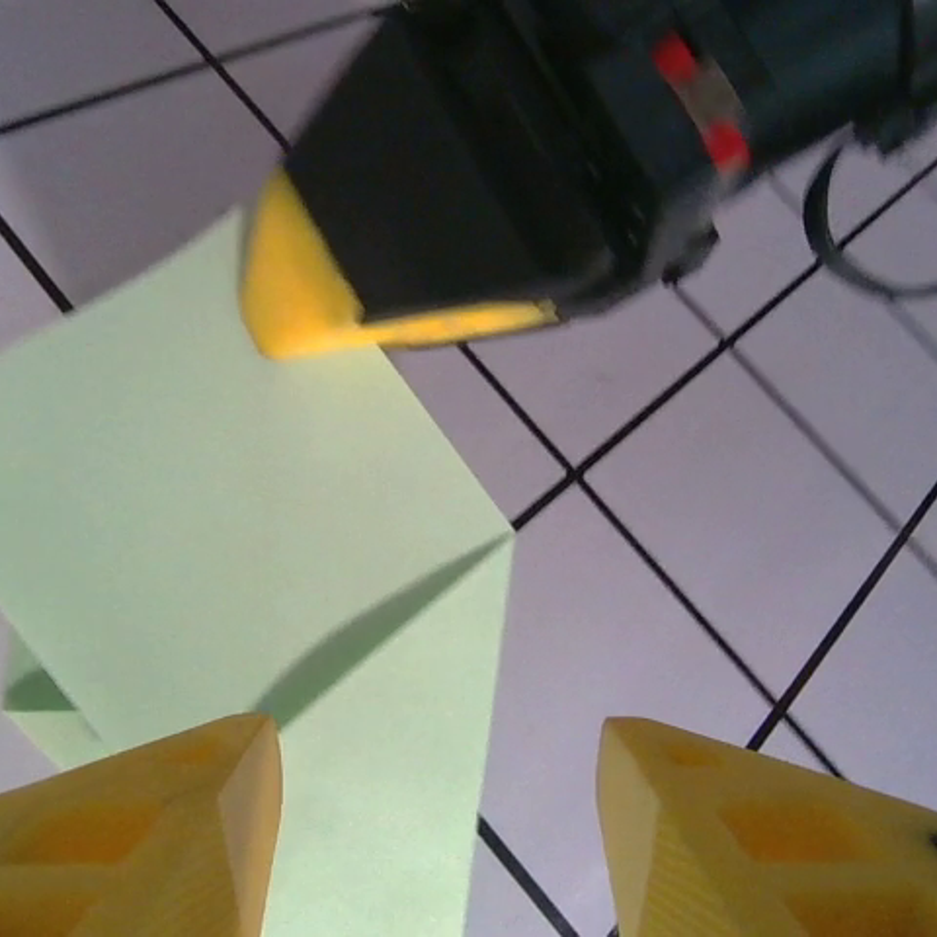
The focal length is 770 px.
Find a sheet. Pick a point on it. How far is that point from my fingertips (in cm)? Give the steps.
Where the fingertips would meet: at (437, 754), depth ≈ 9.4 cm
Sheet: at (198, 508), depth ≈ 16.6 cm
Forward = object depth - fingertip depth = 16.6 - 9.4 = 7.2 cm
Right of the fingertips ≈ -5.0 cm
Down from the fingertips ≈ -2.7 cm
Distance = √(forward² + right² + down²) = √(7.2² + (-5.0)² + (-2.7)²) = 9.2 cm
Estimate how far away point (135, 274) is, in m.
0.238
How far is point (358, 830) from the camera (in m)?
0.169
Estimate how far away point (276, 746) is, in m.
0.092
